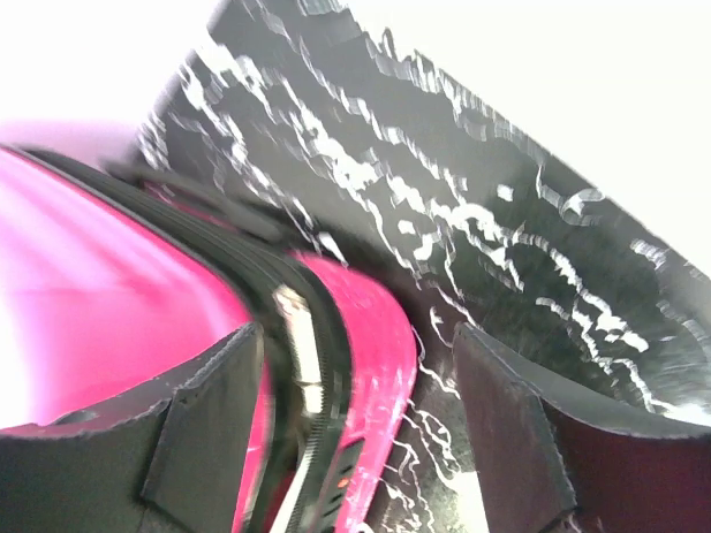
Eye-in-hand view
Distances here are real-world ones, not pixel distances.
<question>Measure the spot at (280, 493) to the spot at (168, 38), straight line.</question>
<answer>442 millimeters</answer>
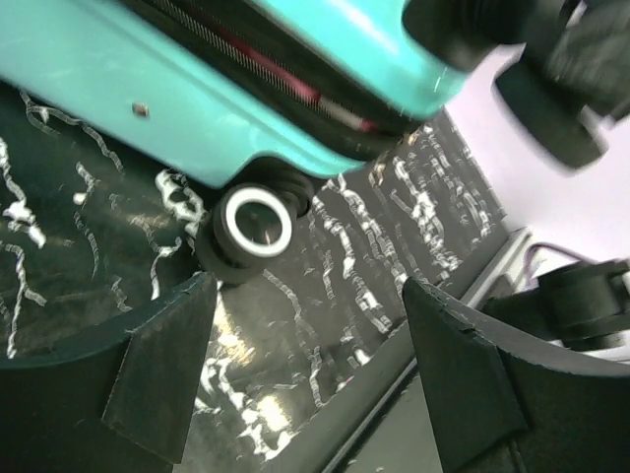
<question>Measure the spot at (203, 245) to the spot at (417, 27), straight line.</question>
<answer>165 millimeters</answer>
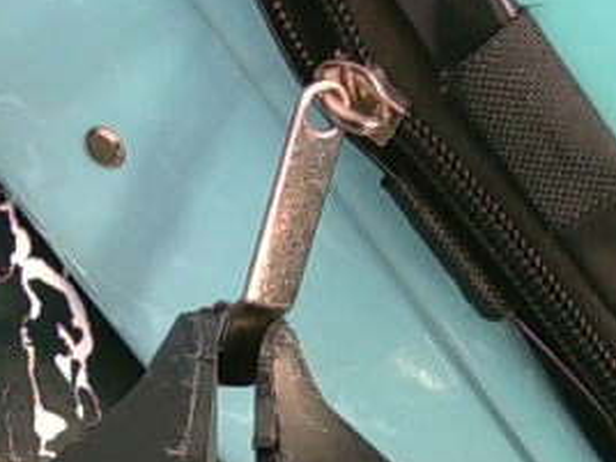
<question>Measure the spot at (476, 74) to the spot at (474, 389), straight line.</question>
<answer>72 millimeters</answer>
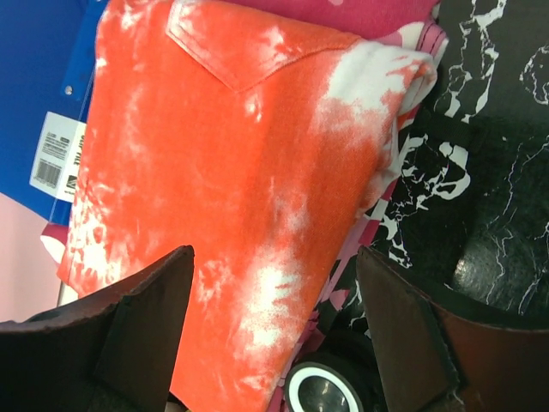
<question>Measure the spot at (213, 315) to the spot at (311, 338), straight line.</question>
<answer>67 millimeters</answer>
